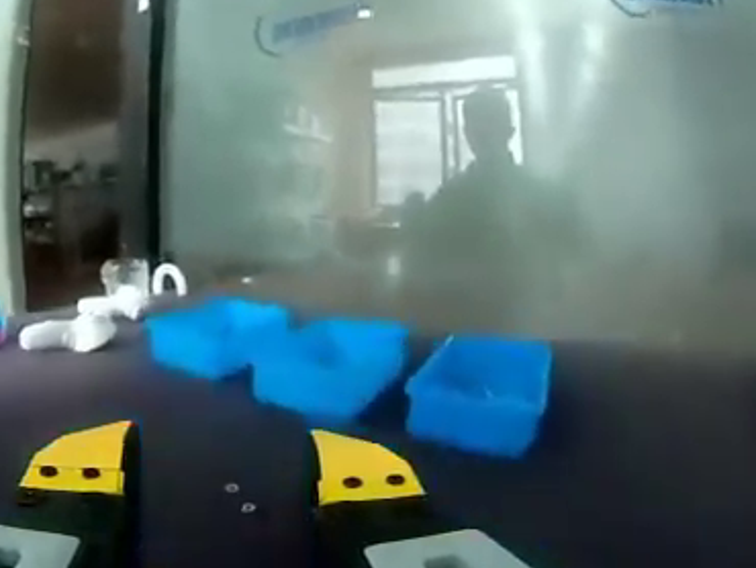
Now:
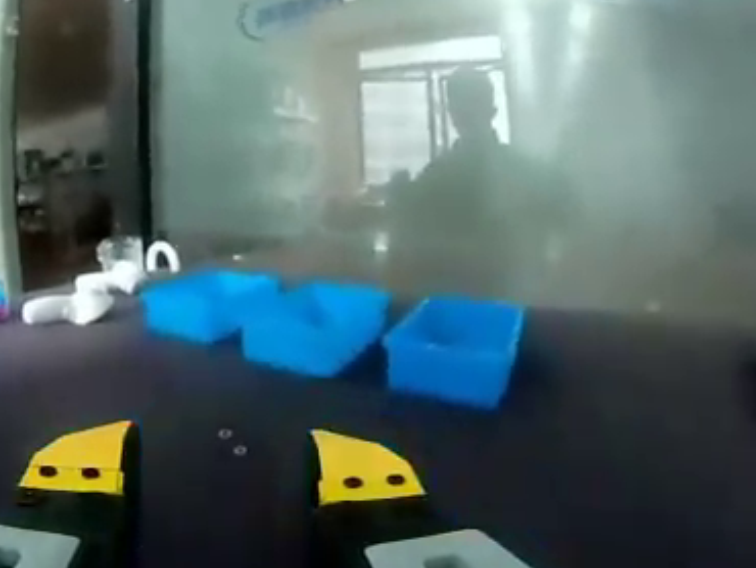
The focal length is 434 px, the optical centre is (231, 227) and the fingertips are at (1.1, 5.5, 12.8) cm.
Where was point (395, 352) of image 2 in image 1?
[418, 399]
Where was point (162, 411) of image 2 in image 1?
[164, 433]
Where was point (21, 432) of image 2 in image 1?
[13, 463]
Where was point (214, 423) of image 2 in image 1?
[221, 471]
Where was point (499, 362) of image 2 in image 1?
[527, 412]
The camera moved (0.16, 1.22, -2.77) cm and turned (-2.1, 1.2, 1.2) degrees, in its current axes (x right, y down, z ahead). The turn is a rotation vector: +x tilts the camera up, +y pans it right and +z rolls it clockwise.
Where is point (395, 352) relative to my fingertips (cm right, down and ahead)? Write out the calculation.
Match in image 1: (418, 399)
Lens distortion: too large to triangulate
Depth ≈ 35.5 cm
Right of the camera ≈ 14.5 cm
Down from the camera ≈ 11.1 cm
Offset = (right, down, depth) − fingertips = (14.5, 11.1, 35.5) − (1.1, 5.5, 12.8) = (13.4, 5.6, 22.7) cm
Is that point where the fingertips would close? no
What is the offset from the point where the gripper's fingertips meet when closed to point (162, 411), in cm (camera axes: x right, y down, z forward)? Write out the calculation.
Match in image 1: (164, 433)
Lens distortion: too large to triangulate
Depth ≈ 34.0 cm
Right of the camera ≈ -5.8 cm
Down from the camera ≈ 15.5 cm
Offset = (right, down, depth) − fingertips = (-5.8, 15.5, 34.0) − (1.1, 5.5, 12.8) = (-6.9, 10.0, 21.2) cm
Is that point where the fingertips would close? no
